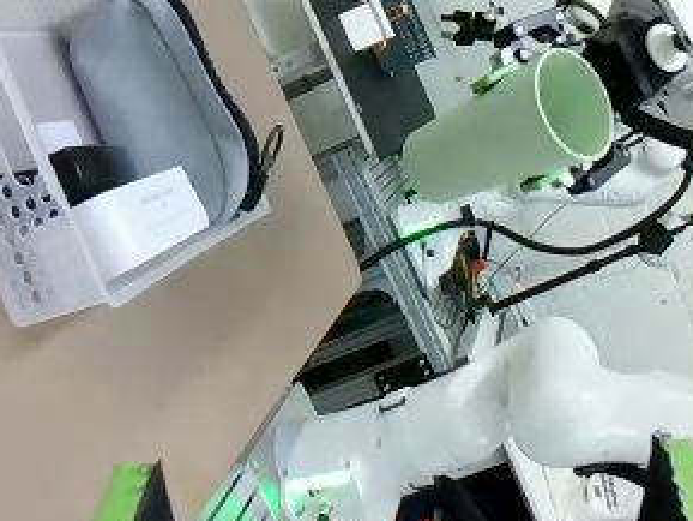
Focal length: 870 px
pixel 344,176 to pixel 679,354 dist (mm) = 1931
pixel 679,354 depth (mm) = 3432
pixel 344,176 minus pixel 135,399 depth (mm) = 1670
direct distance pixel 135,399–pixel 615,433 (mm) = 514
farthest of pixel 89,248 and pixel 615,433 = pixel 615,433
camera-to-pixel 46,464 distance (mm) = 464
depth at pixel 605,34 (mm) = 678
